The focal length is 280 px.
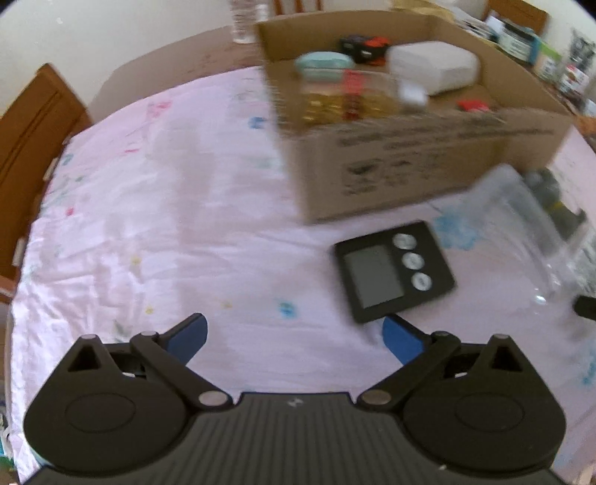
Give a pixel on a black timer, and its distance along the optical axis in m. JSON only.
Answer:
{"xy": [395, 271], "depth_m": 0.155}

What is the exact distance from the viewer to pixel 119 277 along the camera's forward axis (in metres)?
0.18

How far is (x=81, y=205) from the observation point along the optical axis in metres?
0.22

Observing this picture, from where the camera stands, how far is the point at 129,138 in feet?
0.85

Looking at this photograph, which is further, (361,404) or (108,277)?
(108,277)

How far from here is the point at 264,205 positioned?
0.19 metres

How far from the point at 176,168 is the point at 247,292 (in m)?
0.14

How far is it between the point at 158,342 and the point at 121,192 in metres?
0.19

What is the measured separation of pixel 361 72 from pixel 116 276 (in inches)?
9.23

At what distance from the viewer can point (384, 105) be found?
16.8 centimetres

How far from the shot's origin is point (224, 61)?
33.0 cm

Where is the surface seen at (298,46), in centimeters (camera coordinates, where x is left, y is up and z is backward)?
(-0.5, 24.7, -26.8)

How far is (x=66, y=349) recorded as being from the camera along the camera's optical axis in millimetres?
152

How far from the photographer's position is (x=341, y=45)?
0.25m

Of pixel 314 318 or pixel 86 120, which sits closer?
pixel 314 318

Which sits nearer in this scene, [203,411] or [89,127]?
[203,411]

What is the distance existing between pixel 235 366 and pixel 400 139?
152 mm

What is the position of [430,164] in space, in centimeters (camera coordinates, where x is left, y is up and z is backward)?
(-8.2, 5.2, -14.8)
